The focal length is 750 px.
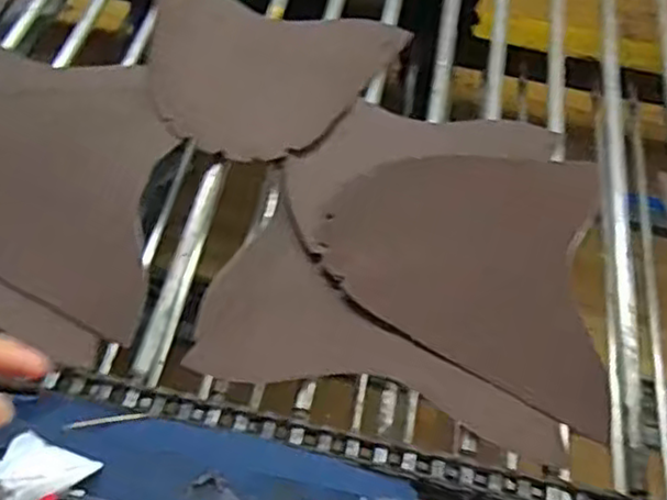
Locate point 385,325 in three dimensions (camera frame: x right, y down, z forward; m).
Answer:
(0.038, 0.056, 0.557)

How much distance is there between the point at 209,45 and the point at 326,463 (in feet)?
1.37

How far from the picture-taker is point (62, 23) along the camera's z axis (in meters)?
0.75

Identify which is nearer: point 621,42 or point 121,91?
point 121,91

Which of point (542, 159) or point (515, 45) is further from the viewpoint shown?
point (515, 45)

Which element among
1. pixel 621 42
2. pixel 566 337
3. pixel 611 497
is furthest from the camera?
pixel 621 42

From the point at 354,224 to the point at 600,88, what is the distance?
1.028ft

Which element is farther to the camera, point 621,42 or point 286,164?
point 621,42

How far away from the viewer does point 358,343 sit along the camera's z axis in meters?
0.54

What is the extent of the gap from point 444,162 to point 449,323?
158mm

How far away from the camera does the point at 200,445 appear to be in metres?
0.47

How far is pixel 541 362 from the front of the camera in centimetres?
55.4

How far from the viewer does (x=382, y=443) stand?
0.51m

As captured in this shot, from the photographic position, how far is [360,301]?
1.843 ft

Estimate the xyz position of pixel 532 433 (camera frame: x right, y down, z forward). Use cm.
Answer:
(13.7, 12.6, 52.9)

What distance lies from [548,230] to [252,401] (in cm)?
28.3

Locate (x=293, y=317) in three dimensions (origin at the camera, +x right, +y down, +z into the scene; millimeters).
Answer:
(-29, 48, 544)

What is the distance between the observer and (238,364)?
52.4 cm

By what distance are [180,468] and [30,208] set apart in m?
0.28

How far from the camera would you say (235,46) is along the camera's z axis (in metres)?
0.72

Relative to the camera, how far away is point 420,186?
0.63m

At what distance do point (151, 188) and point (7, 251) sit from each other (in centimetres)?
12.7

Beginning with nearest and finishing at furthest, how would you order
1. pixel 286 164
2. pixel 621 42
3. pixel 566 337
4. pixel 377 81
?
pixel 566 337 → pixel 286 164 → pixel 377 81 → pixel 621 42
